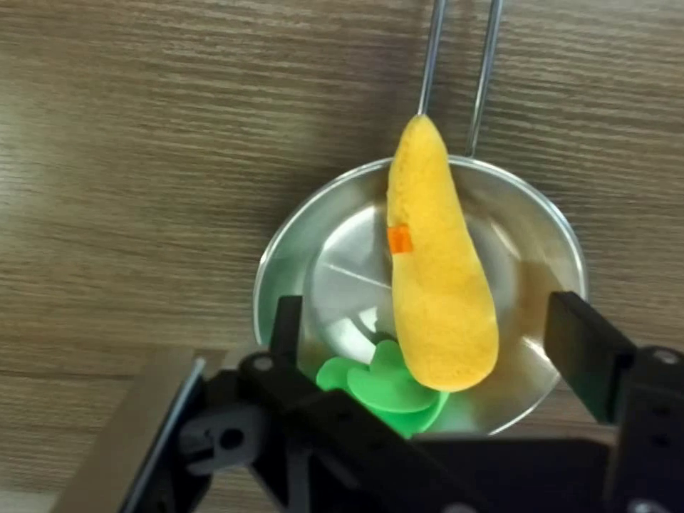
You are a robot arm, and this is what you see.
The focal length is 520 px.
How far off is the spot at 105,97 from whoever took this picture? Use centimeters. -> 21.2 cm
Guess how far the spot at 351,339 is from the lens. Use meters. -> 0.240 m
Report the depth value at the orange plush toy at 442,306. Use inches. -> 7.6 in
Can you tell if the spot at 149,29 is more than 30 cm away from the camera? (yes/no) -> no
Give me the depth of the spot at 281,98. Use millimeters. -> 209 mm
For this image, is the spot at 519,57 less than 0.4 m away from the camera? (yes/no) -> yes
